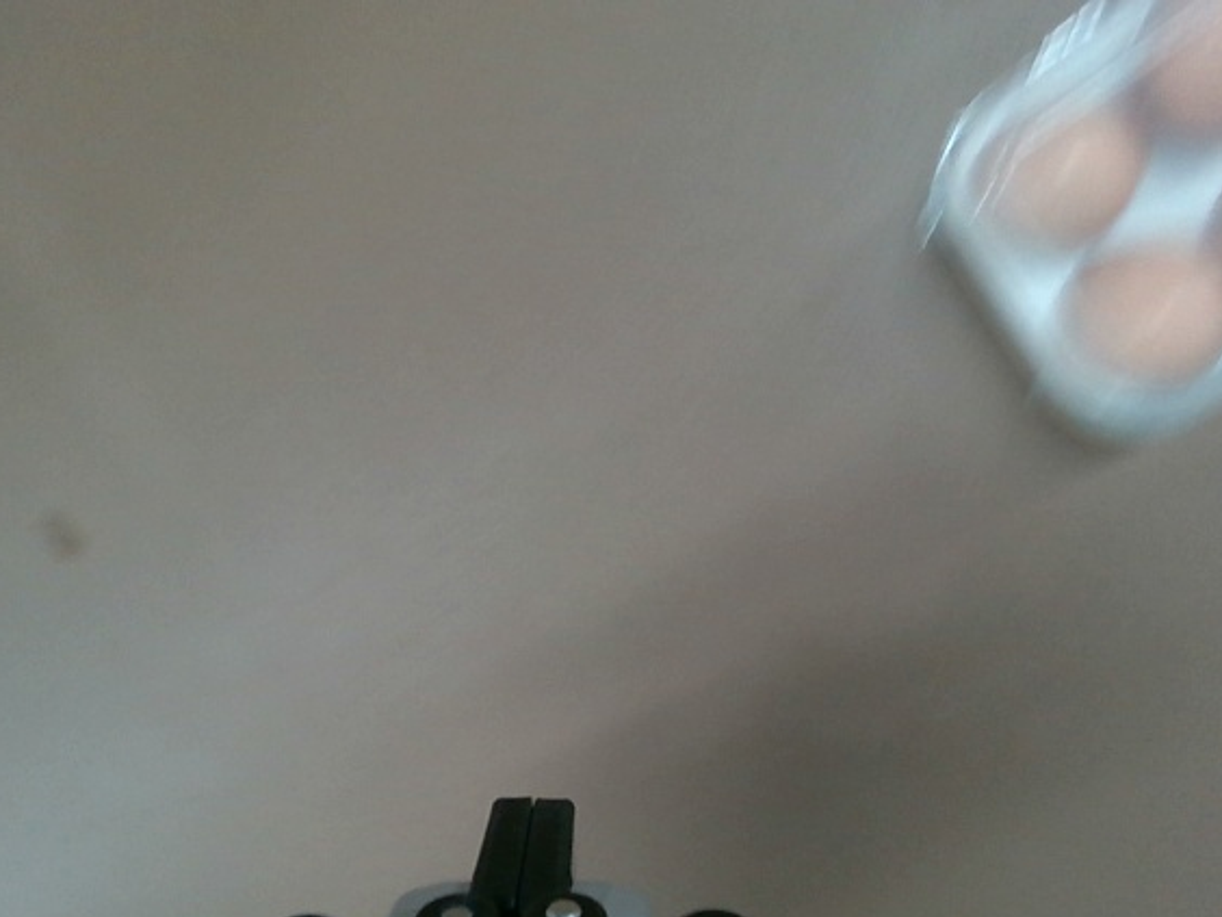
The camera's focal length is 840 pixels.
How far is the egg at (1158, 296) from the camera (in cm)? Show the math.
True size ≈ 3.7 cm
Edges: (1158, 243), (1158, 382)
Size in the image = 382 - 243 = 139 px
Distance from the camera = focal length × true size / size in the image = 840 × 3.7 / 139 = 22.4 cm
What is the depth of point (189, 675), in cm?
47.3
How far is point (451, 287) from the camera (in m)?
0.347
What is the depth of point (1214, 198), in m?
0.220
